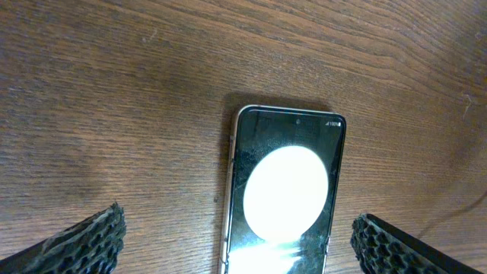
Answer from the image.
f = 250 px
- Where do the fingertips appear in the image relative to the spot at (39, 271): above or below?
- above
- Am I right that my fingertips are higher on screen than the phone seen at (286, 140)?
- no
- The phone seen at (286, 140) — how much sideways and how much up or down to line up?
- 2.3cm to the right and 1.3cm up
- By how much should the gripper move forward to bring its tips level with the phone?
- ~4.6cm
